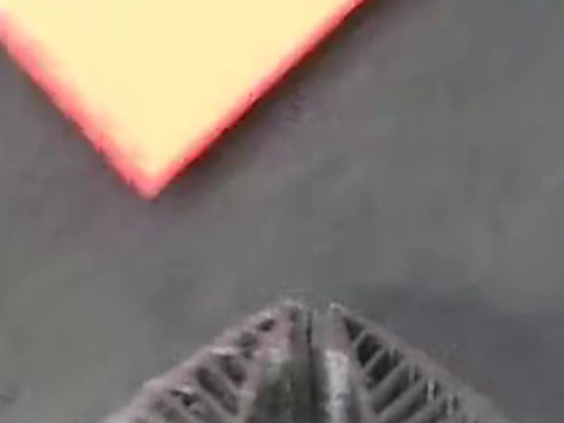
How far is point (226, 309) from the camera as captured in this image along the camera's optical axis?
0.463ft

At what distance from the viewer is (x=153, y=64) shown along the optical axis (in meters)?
0.139

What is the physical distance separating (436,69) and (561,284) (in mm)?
43

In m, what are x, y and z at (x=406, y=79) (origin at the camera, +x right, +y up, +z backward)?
(0.021, 0.023, -0.148)

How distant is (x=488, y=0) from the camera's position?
151mm

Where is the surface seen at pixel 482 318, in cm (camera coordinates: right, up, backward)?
(3.4, -1.8, -14.4)

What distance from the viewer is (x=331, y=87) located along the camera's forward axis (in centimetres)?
14.7

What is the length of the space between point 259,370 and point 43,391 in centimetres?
4.3

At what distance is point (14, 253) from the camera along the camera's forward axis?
140mm

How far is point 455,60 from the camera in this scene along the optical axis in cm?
14.9

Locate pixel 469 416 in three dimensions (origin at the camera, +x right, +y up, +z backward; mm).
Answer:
(22, -24, -100)

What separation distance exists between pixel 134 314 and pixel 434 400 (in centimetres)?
5.5

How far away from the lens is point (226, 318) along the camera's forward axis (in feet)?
0.462

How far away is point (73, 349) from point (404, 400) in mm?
58

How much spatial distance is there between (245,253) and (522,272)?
47mm

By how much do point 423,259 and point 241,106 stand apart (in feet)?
0.129

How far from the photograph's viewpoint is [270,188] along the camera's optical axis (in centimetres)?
14.4

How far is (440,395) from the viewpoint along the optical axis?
0.343 ft
